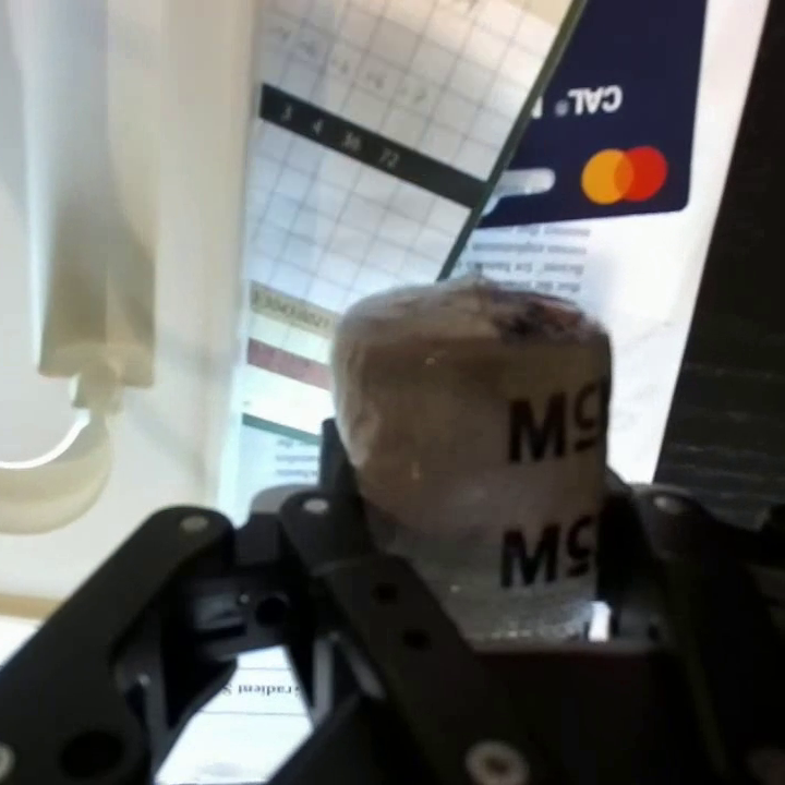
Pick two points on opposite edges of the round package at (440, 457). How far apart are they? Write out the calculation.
Actual size ≈ 4.4 cm
Opposite edges: (348, 457), (606, 457)
Size in the image = 606 - 348 = 258 px
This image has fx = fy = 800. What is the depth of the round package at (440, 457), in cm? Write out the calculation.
Distance from the camera = focal length · actual size / size in the image = 800 · 4.4 / 258 = 13.6 cm
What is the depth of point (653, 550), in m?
0.12
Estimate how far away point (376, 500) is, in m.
0.14
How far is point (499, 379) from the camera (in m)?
0.13
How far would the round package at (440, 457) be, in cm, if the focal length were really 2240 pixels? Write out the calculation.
Distance from the camera = focal length · actual size / size in the image = 2240 · 4.4 / 258 = 38.2 cm
